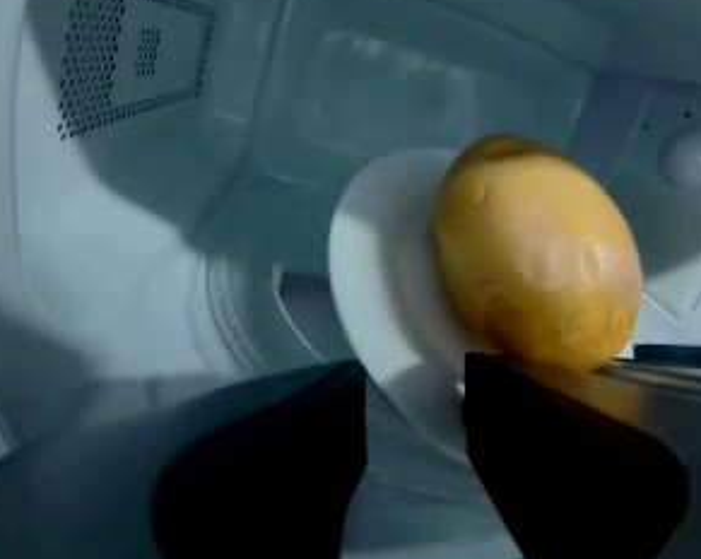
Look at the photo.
**Question:** I'd like the distance from the camera to the spot at (254, 39).
**Answer:** 0.221 m

**Question:** Find the distance between the spot at (384, 22) and the camera.
**Answer:** 0.236 m

**Question:** Measure the straight-line distance from the spot at (526, 128) to the spot at (697, 314).
**Answer:** 0.218 m

**Question:** What's the distance to the spot at (80, 95) from the camera position?
**Answer:** 0.098 m

